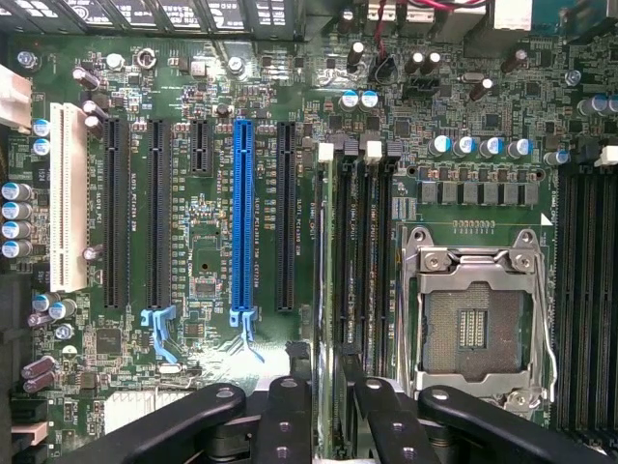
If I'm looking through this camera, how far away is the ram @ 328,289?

Around 18.8 cm.

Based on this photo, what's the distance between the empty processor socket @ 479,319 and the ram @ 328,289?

Around 7.8 cm.

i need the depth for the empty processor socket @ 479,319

Around 19.1 cm.

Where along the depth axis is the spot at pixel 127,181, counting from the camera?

Around 18.4 cm.

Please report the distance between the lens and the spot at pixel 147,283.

Around 18.2 cm.

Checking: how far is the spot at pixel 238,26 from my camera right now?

Around 17.6 cm.

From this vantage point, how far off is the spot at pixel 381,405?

Around 9.6 cm.

